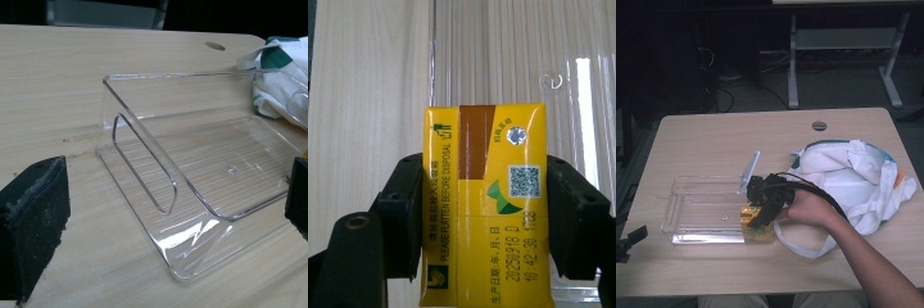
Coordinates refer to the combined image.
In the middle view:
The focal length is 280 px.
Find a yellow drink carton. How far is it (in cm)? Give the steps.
Pixel: (483, 206)
Opposite edges: (423, 205), (547, 205)
Apparent size = 547 - 423 = 124 px
True size ≈ 3.2 cm
Depth = focal length * true size / apparent size = 280 * 3.2 / 124 = 7.2 cm
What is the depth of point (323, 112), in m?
0.22
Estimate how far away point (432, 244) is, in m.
0.07
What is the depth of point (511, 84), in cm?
21.2
